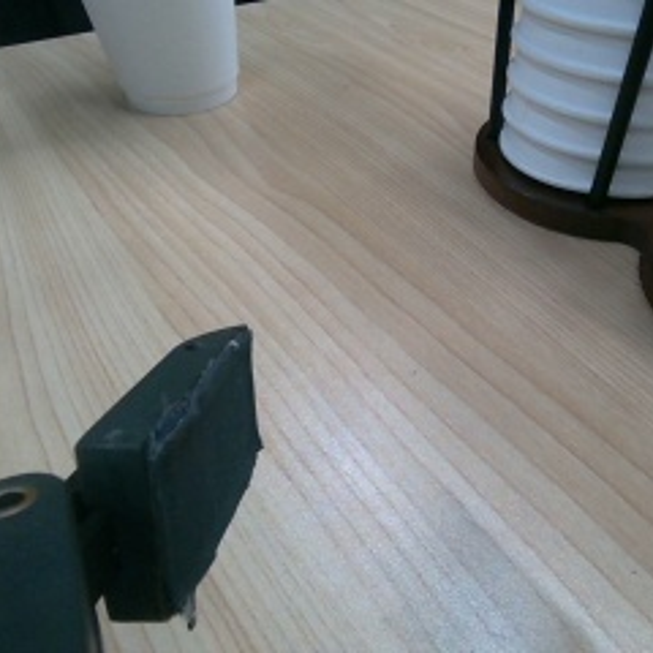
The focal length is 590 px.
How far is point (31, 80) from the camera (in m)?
0.336
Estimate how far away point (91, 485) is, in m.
0.064
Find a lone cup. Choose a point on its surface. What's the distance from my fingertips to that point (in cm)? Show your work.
Where the fingertips would meet: at (461, 360), depth ≈ 11.2 cm
Lone cup: at (172, 53), depth ≈ 28.4 cm
Forward = object depth − fingertip depth = 28.4 − 11.2 = 17.2 cm
Right of the fingertips ≈ -12.6 cm
Down from the fingertips ≈ -13.8 cm
Total distance = √(forward² + right² + down²) = √(17.2² + (-12.6)² + (-13.8)²) = 25.4 cm
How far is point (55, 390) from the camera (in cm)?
17.3
